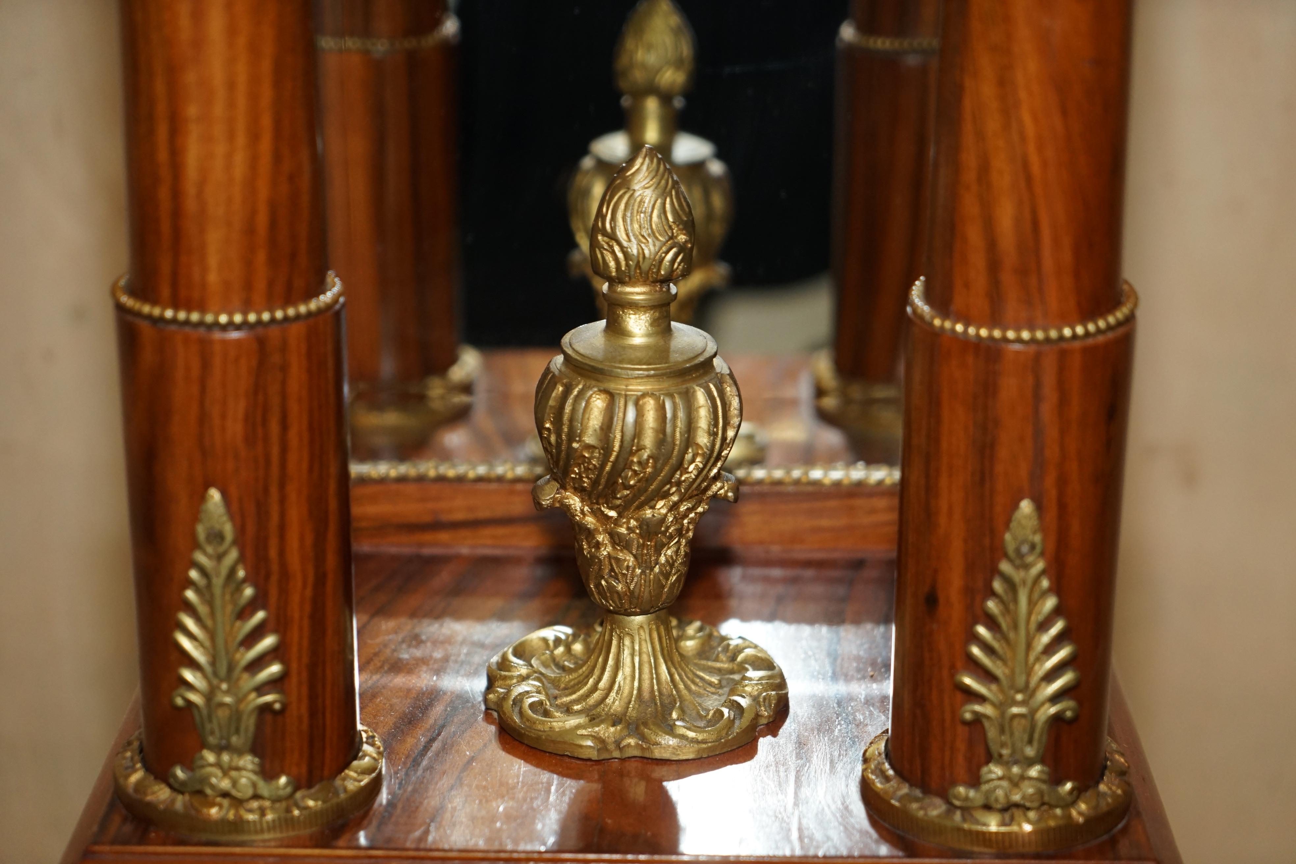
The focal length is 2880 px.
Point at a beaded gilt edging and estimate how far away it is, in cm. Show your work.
Location: (534, 471)
Edges: (351, 471), (896, 474)
Apparent size = sqrt((896 - 351)^2 + (474 - 471)^2) = 545 px
Physical size: about 18.4 cm
Distance = focal length * physical size / apparent size = 2880 * 18.4 / 545 = 97.2 cm
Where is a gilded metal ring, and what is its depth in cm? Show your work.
Location: (229, 317)
Edges: (123, 310), (336, 305)
Apparent size = sqrt((336 - 123)^2 + (310 - 305)^2) = 213 px
Physical size: about 5.5 cm
Distance = focal length * physical size / apparent size = 2880 * 5.5 / 213 = 74.4 cm
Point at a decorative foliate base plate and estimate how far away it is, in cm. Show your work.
Location: (634, 688)
Edges: (486, 690), (787, 688)
Apparent size = sqrt((787 - 486)^2 + (690 - 688)^2) = 301 px
Physical size: about 8.8 cm
Distance = focal length * physical size / apparent size = 2880 * 8.8 / 301 = 84.2 cm
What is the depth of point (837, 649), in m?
0.90
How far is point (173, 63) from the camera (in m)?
0.72
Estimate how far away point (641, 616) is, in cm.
84.0
